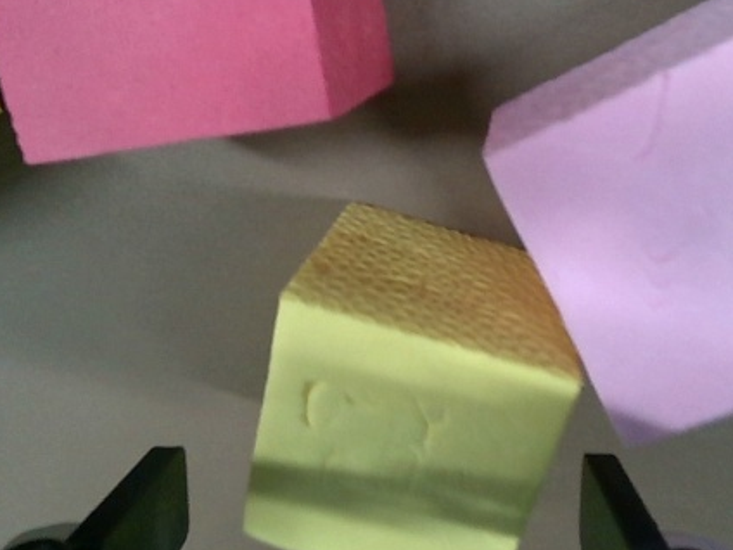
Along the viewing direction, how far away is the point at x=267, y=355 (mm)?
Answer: Approx. 205 millimeters
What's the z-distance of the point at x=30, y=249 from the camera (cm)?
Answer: Approx. 20.8 centimeters
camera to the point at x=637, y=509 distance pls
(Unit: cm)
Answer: Approx. 12.3 centimeters
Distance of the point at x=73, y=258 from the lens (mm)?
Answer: Approx. 206 millimeters
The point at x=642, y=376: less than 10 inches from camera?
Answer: Yes
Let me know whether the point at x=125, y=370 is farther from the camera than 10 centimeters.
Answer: Yes
